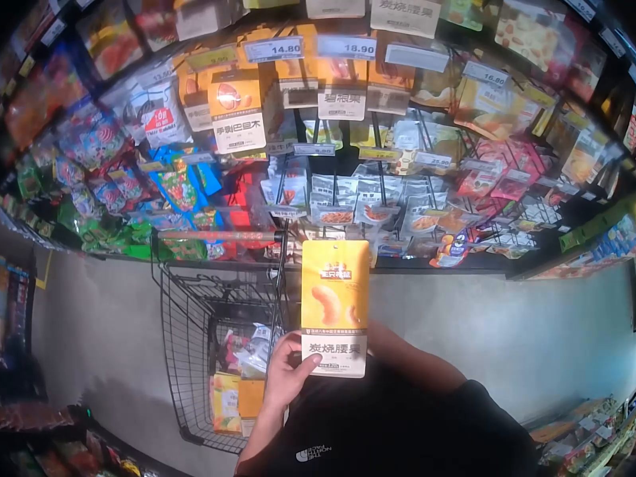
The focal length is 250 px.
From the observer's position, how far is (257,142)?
19.37 inches

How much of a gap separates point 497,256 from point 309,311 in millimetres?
1469

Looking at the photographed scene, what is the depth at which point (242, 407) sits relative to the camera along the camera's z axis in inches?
26.87

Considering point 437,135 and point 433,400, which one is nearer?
point 433,400

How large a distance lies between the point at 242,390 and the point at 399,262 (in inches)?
40.61

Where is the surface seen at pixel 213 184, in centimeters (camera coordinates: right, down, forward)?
(-35.3, -18.7, 76.4)

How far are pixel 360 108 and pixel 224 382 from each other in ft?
3.25

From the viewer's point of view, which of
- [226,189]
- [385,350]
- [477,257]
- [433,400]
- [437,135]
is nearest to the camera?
[433,400]

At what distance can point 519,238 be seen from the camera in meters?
1.03

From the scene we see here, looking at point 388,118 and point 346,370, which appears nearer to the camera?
point 346,370

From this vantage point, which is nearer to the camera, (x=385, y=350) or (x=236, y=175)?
(x=385, y=350)

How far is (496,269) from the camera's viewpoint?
131.8 cm

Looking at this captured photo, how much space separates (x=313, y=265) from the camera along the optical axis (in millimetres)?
403

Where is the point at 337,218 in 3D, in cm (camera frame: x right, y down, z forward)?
(8.2, -8.1, 100.7)

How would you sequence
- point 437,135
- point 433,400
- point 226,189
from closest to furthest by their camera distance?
1. point 433,400
2. point 437,135
3. point 226,189

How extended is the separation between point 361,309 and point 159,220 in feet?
3.50

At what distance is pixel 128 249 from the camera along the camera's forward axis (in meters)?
1.17

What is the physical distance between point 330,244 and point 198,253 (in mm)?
1149

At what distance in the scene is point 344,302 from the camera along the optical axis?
0.39 meters

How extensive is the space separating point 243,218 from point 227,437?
86.2cm

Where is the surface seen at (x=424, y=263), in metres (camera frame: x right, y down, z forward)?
(0.620, 0.142, 1.325)

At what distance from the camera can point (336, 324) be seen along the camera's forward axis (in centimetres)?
38.5

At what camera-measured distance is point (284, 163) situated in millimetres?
926
